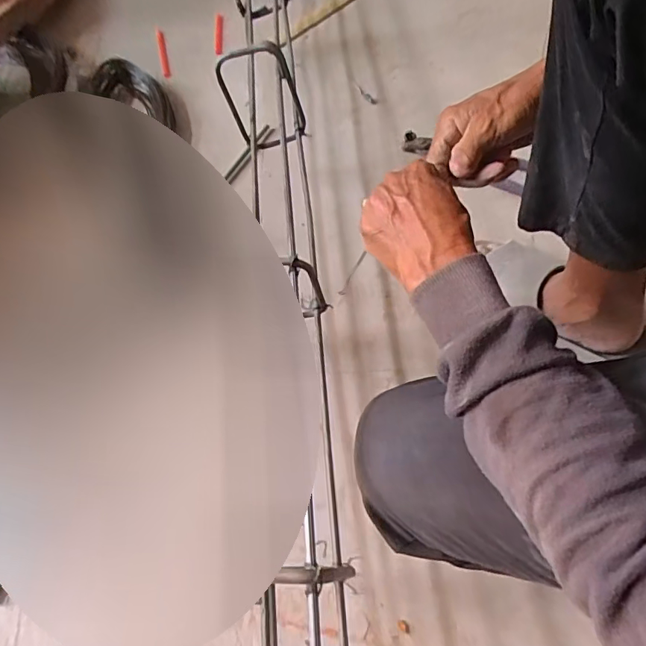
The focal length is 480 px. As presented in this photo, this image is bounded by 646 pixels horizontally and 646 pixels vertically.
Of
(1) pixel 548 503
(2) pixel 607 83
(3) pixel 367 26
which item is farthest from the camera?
(3) pixel 367 26

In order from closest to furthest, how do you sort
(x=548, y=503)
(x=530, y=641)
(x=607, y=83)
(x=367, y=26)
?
1. (x=548, y=503)
2. (x=607, y=83)
3. (x=530, y=641)
4. (x=367, y=26)

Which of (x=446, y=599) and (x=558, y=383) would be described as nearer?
(x=558, y=383)

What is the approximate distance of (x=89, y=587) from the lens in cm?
50.7

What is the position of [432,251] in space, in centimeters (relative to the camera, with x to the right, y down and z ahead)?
(7.5, -5.0, 33.2)

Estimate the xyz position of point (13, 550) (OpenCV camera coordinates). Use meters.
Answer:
(-0.330, 0.242, 0.512)

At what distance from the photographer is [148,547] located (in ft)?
1.735

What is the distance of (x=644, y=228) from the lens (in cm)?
39.9

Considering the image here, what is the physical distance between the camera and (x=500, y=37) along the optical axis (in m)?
0.793

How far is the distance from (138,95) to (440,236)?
0.679 m

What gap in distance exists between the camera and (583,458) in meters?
0.246

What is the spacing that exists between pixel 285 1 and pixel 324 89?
0.504 feet

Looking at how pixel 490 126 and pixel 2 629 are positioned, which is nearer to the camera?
pixel 490 126

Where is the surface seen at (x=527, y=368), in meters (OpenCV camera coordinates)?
(0.117, 0.026, 0.275)

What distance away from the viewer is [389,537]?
377mm

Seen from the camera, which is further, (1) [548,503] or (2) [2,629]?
(2) [2,629]

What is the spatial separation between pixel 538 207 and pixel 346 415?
0.294 m

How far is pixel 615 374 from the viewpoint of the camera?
32.3 centimetres

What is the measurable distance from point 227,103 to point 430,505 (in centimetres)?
54.9

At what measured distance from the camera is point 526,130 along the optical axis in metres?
0.419

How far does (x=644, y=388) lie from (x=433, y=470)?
14.4 cm

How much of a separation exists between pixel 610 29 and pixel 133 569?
61.4cm

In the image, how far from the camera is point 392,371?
58.3 cm
